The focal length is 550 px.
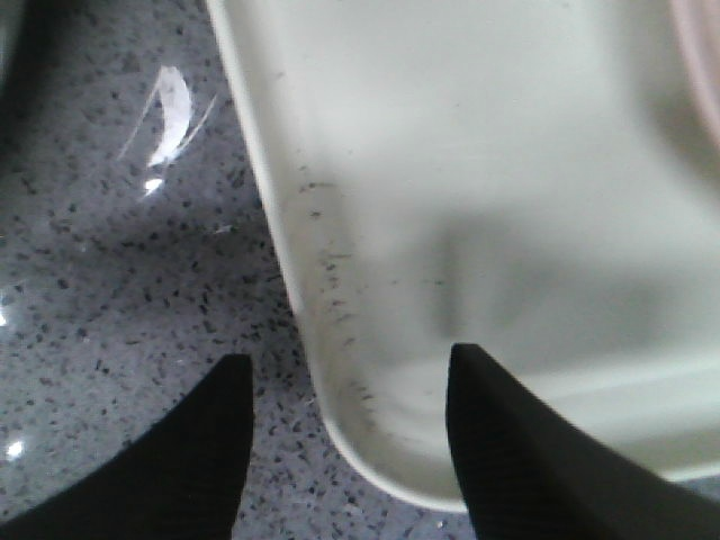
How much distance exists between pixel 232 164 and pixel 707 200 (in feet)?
0.347

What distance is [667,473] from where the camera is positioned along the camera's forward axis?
0.443 feet

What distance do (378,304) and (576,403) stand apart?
5.6 centimetres

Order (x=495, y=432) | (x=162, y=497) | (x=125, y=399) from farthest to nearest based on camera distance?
(x=125, y=399), (x=495, y=432), (x=162, y=497)

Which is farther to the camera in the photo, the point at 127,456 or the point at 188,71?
the point at 188,71

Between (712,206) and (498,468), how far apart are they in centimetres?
8.0

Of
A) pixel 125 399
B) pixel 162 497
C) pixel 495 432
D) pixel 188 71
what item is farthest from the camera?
pixel 125 399

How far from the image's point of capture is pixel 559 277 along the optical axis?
130 mm

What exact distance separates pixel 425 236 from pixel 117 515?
86mm

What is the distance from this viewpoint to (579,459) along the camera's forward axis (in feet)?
0.252

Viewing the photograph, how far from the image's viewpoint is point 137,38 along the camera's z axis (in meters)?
0.118

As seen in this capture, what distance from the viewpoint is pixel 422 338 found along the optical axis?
0.136m

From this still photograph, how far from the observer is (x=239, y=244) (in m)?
0.130

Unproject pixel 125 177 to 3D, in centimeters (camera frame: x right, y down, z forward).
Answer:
(-5.0, -1.5, 12.7)

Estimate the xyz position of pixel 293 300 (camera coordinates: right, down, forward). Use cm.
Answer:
(-1.3, 1.4, 13.4)

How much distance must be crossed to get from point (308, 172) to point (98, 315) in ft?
0.209

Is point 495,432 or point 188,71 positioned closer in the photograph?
point 495,432

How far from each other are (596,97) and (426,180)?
3.9 cm

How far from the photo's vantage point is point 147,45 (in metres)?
0.119

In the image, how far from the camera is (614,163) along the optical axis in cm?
12.2

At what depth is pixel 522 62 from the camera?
11.7 centimetres

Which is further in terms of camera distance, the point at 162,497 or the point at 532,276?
the point at 532,276

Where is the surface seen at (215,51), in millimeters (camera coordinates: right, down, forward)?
(-28, -41, 118)
